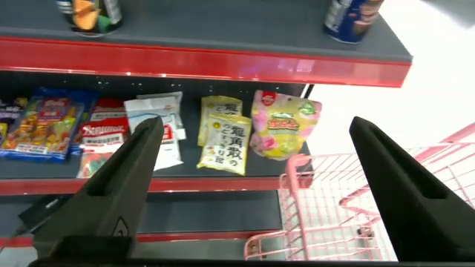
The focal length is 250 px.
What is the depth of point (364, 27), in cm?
35.3
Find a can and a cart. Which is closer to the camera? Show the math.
Can: pixel (352, 15), depth: about 34.2 cm
Cart: pixel (334, 231), depth: about 103.9 cm
Depths: 34.2 < 103.9
Answer: can
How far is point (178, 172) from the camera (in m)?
0.66
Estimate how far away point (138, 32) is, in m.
0.32
